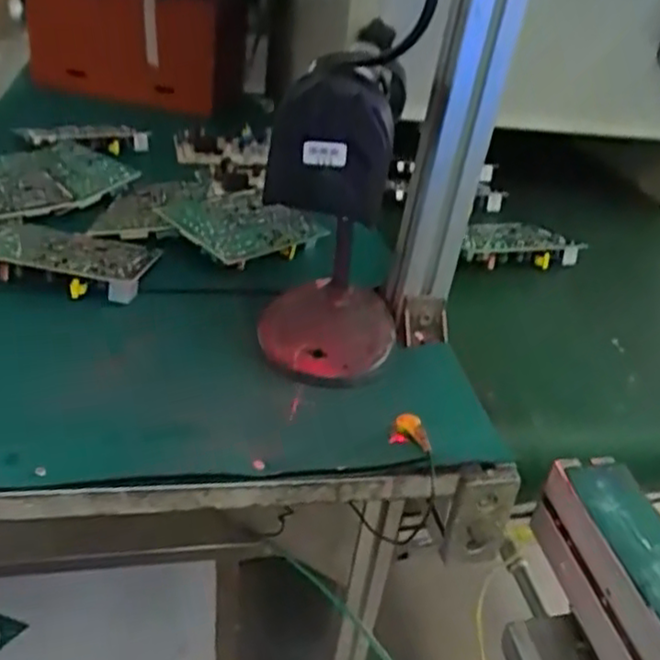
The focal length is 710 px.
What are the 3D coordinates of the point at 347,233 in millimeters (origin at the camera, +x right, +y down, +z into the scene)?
(13, -75, 555)

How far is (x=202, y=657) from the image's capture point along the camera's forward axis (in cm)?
88.1

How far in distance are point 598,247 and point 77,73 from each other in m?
0.74

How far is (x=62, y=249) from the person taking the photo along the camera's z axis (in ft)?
1.92

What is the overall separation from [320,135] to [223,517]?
416 mm

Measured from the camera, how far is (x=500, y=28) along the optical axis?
47.9 centimetres

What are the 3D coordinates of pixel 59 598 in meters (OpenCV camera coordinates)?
(-0.290, 0.288, 0.756)

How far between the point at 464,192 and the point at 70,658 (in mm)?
703

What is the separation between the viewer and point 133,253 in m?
0.61

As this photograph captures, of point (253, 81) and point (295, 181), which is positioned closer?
point (295, 181)

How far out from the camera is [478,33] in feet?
1.56

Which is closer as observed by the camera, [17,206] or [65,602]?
[17,206]

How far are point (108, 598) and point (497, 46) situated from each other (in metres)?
0.67

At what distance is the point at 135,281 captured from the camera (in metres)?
0.56

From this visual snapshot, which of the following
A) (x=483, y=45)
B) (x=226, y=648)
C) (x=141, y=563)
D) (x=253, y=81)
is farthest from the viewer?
(x=253, y=81)

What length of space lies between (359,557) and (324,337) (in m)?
0.29

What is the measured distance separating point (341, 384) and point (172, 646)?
0.52 m

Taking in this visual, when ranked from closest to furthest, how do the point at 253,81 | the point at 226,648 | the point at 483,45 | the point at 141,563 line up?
1. the point at 483,45
2. the point at 141,563
3. the point at 226,648
4. the point at 253,81

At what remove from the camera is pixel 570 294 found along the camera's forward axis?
738 mm

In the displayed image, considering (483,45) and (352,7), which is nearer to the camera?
(483,45)

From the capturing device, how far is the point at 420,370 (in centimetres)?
53.4

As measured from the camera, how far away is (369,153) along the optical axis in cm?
41.3

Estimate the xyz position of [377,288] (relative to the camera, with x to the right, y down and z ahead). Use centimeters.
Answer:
(4.3, -3.8, 63.7)
